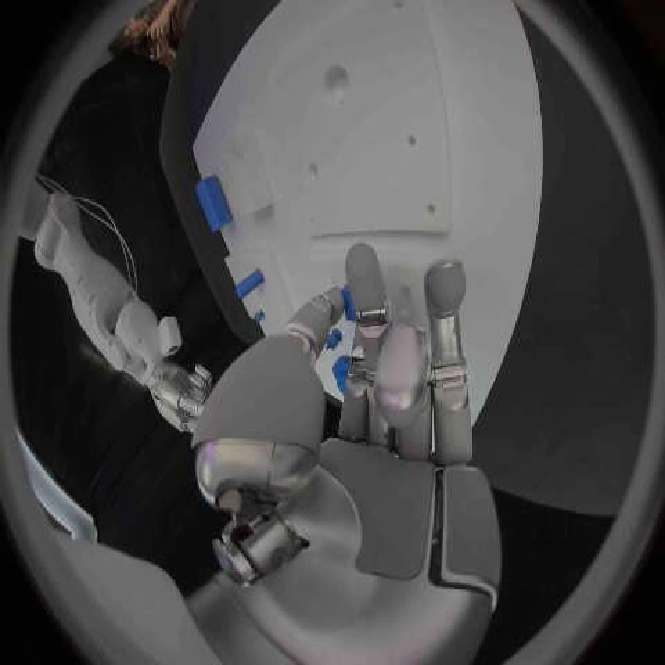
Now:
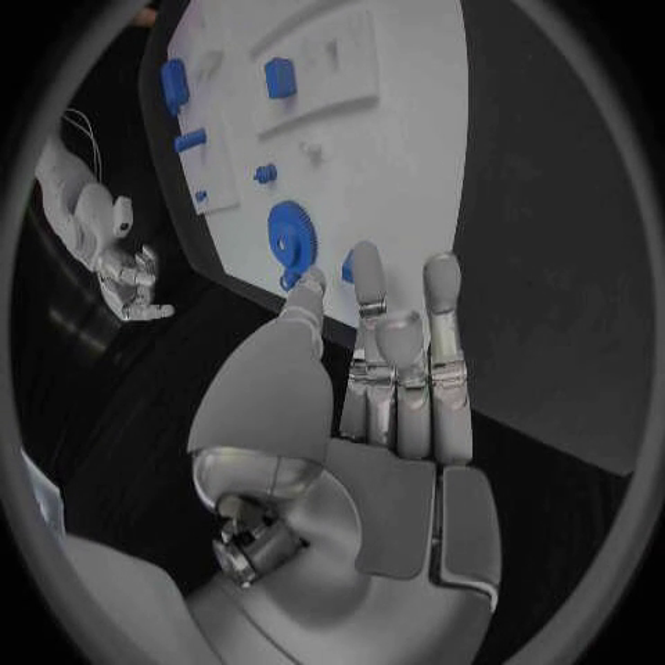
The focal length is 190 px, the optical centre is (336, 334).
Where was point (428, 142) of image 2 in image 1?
[482, 354]
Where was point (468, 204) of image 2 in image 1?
[503, 387]
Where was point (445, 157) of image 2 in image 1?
[492, 364]
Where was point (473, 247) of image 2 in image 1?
[502, 408]
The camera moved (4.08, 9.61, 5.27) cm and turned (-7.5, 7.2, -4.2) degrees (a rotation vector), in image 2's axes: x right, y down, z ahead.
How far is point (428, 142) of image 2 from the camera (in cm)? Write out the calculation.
In image 1: (482, 354)
Lens distortion: too large to triangulate
Depth by eye ≈ 8.3 cm
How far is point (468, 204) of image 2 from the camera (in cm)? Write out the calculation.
In image 1: (503, 387)
Lens distortion: too large to triangulate
Depth by eye ≈ 9.3 cm
